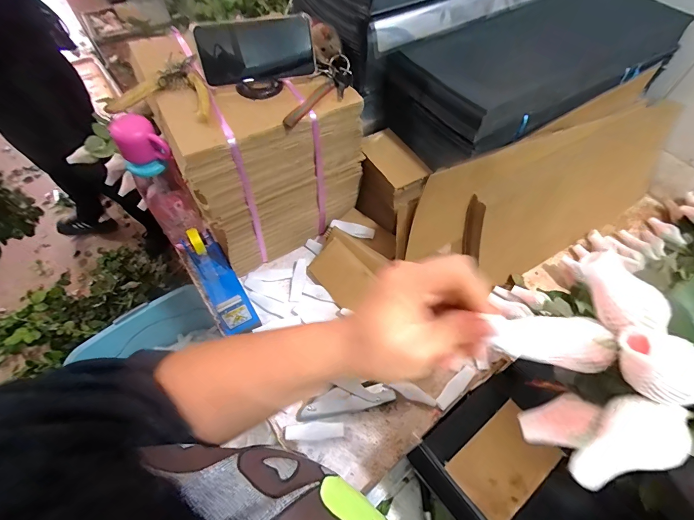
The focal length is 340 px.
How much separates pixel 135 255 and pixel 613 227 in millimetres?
2285

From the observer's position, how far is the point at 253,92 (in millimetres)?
512

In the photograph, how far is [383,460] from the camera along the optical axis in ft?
1.709

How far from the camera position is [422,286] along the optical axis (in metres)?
0.198

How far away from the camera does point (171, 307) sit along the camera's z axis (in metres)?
1.294

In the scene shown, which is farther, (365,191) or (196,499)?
(365,191)

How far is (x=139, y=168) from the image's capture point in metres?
0.524

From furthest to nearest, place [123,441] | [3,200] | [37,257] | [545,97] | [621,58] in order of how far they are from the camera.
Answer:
[37,257]
[3,200]
[621,58]
[545,97]
[123,441]

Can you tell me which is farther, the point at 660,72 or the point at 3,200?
the point at 3,200

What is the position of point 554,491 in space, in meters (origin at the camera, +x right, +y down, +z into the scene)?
(0.241, 0.270, 0.394)

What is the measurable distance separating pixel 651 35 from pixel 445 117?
427 mm

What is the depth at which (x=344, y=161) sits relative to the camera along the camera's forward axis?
0.623m

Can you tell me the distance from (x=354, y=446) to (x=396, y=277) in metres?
0.428

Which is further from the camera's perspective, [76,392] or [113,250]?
[113,250]

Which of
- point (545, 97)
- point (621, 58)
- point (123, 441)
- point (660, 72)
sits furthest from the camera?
point (660, 72)

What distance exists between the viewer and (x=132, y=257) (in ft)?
6.503

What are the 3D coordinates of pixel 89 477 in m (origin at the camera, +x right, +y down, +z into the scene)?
(-0.123, 0.104, 0.162)

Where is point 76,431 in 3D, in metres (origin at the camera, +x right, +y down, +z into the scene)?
(-0.143, 0.091, 0.179)

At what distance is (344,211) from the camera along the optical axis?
726 millimetres

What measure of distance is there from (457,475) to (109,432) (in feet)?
1.248

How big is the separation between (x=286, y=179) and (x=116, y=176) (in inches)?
21.71

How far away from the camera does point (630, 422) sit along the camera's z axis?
0.595 feet

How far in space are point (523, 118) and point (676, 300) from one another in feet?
1.365
